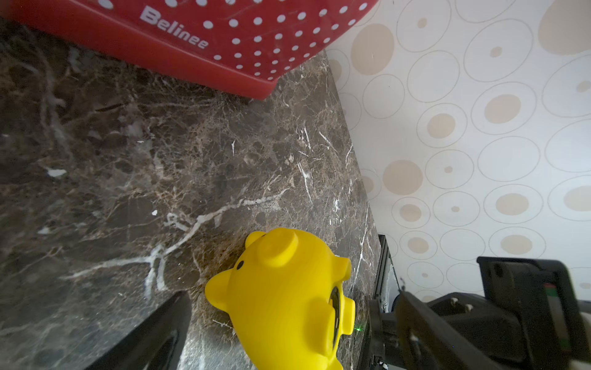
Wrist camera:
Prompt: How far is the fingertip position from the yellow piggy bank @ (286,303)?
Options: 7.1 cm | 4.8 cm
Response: 4.8 cm

